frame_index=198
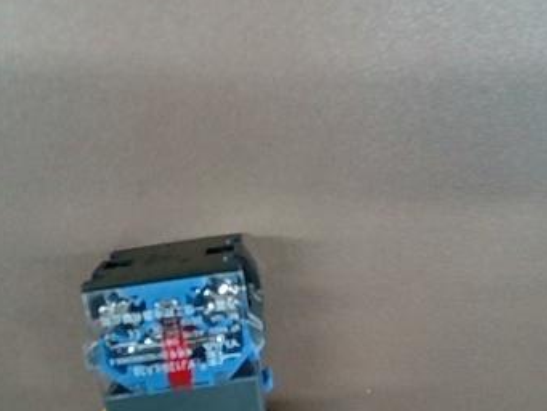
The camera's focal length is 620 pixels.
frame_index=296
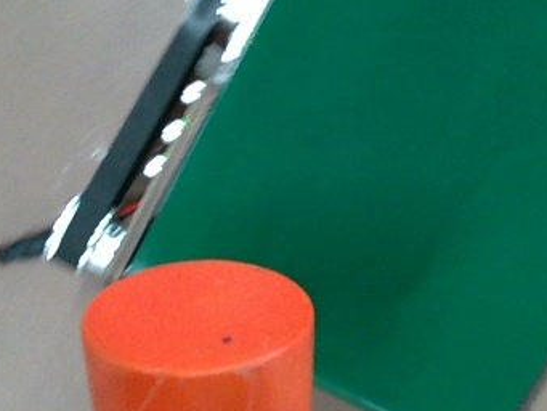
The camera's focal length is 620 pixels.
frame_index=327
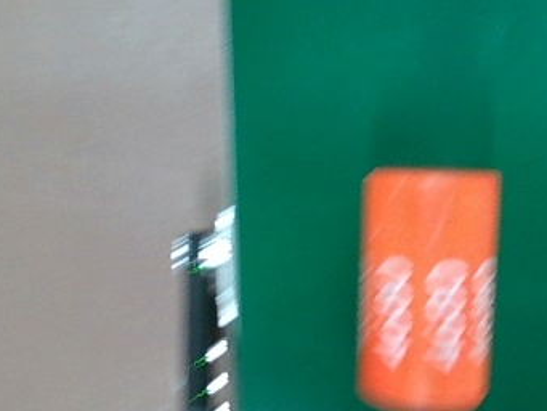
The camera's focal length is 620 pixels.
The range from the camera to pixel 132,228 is 31.8 centimeters.
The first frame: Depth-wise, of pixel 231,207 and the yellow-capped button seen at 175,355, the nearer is the yellow-capped button seen at 175,355.
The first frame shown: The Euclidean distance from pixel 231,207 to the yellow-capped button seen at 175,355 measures 3.8 centimeters.
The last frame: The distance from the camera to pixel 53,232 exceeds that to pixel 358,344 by 6.9 centimeters.
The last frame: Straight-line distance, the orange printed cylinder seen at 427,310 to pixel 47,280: 20.5 centimeters.
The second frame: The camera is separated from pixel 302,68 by 20.8 centimeters.
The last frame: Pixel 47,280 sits 32.3 centimeters from the camera.
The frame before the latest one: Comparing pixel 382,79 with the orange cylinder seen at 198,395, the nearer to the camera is the orange cylinder seen at 198,395.
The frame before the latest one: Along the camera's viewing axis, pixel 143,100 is 22.1 centimeters out.
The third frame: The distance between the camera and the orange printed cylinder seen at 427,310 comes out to 20.9 centimeters.
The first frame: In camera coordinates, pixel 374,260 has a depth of 15.2 centimeters.
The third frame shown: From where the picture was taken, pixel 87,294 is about 32.3 centimeters away.
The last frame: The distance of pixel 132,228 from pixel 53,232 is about 4.2 centimeters.
